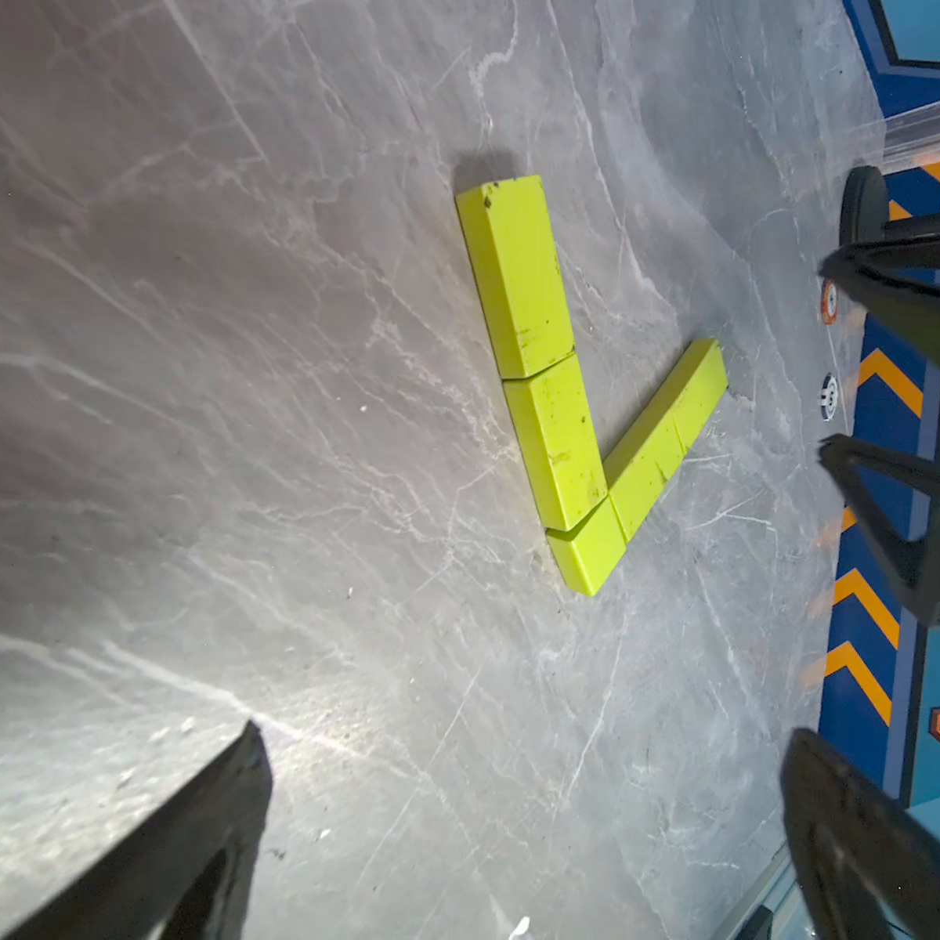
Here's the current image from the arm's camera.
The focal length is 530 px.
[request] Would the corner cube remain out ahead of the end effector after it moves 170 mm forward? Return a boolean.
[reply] false
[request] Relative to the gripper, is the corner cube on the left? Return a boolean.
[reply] false
